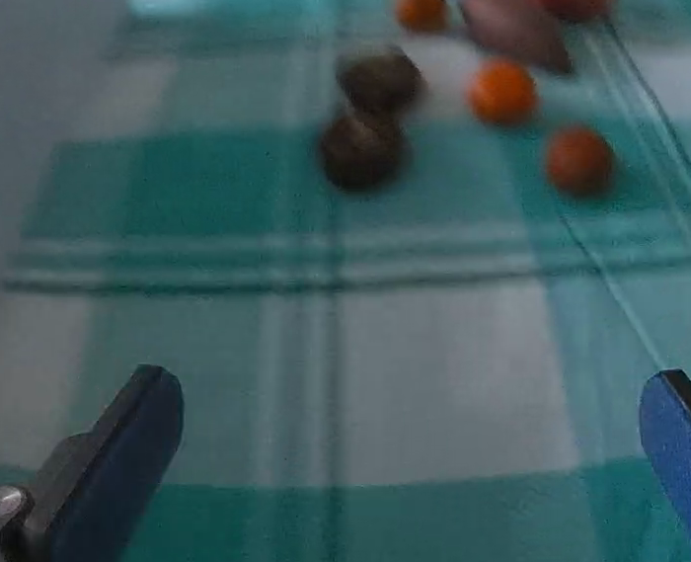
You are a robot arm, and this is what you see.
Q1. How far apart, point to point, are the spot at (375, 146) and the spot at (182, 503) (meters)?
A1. I'd say 0.160 m.

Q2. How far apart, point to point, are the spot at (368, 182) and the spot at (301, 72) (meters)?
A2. I'd say 0.103 m.

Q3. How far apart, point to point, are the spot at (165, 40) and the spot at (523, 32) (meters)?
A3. I'd say 0.220 m.

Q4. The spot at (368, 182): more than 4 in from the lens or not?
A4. yes

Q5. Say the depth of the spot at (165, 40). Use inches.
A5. Looks like 14.0 in.

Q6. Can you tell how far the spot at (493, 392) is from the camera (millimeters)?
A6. Estimated at 202 mm.

